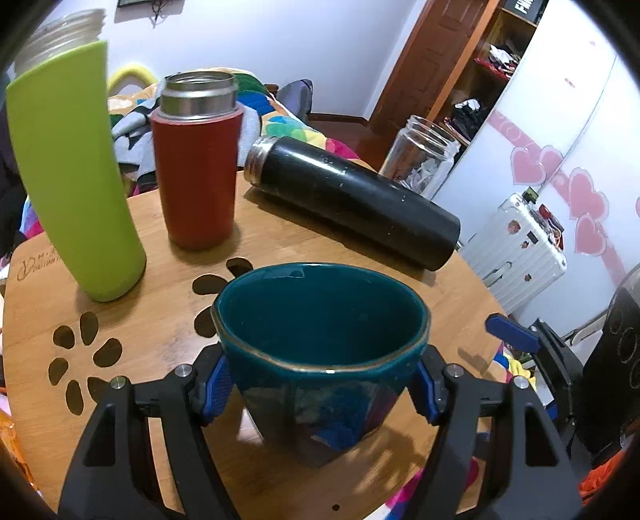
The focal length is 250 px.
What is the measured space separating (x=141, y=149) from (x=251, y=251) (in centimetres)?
32.1

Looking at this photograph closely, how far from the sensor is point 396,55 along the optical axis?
1.697 metres

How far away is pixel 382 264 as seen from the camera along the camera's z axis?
0.232 metres

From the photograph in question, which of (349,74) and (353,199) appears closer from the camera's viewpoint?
(353,199)

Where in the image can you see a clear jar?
(424, 157)

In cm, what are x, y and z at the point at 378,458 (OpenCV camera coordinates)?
(3.8, 13.0, 11.7)

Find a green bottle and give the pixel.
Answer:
(75,175)

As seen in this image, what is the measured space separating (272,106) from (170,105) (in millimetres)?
678

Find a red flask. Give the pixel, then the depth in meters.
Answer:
[197, 168], 0.128 meters

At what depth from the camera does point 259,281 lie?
0.351ft

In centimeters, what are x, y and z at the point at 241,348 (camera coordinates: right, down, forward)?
(-2.2, 2.4, 6.1)

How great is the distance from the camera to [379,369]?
0.183ft

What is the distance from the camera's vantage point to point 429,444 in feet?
0.420

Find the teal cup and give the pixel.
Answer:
(320,340)

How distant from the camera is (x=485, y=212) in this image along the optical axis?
1160 millimetres

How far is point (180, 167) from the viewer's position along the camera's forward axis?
4.83 inches

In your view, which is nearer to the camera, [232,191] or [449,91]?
[232,191]

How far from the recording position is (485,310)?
24.1cm

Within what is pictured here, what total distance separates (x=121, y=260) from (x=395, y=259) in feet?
0.789

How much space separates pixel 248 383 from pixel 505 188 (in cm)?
146.3

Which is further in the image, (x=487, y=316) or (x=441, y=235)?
(x=487, y=316)

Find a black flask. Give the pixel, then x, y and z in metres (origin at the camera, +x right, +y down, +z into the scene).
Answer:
(351, 204), at (0.027, -0.046, 0.205)
